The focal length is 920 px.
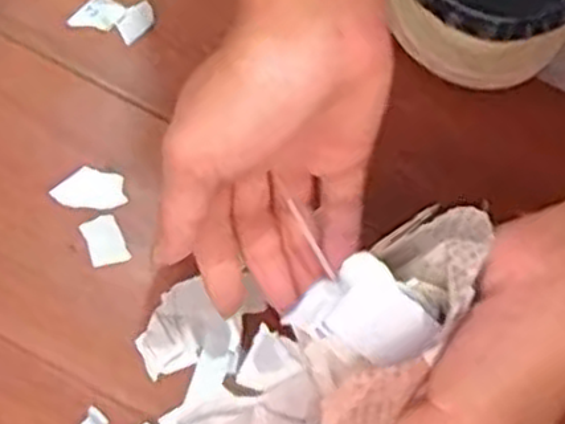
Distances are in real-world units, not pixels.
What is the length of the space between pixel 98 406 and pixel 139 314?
45mm

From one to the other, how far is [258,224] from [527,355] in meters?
0.124

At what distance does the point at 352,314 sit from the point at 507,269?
5.4cm

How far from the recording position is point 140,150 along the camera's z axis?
45.0 centimetres

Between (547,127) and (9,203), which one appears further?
(547,127)

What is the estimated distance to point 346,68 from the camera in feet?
1.011

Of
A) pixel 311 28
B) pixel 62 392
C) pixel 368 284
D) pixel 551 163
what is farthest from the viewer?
pixel 551 163

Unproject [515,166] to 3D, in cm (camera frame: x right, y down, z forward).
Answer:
(12.6, -2.5, 51.1)

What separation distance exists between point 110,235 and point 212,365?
0.078 meters

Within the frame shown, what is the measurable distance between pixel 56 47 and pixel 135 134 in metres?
0.062

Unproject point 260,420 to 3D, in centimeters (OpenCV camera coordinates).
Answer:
(-0.8, 7.4, 33.4)

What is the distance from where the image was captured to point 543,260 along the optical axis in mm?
303

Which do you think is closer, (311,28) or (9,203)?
(311,28)

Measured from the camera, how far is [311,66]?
30.2 centimetres

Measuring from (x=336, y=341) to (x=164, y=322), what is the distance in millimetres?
130

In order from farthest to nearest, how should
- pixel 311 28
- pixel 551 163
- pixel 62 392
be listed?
pixel 551 163 > pixel 62 392 > pixel 311 28

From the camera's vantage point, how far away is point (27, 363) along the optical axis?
425mm

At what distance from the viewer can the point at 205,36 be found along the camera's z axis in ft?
1.517

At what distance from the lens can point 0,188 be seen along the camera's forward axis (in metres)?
0.440

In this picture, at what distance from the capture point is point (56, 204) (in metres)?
0.440

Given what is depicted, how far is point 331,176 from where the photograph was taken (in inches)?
14.35

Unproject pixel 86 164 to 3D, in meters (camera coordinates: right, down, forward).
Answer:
(-0.096, -0.023, 0.446)

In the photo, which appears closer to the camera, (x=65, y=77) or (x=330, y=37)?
(x=330, y=37)
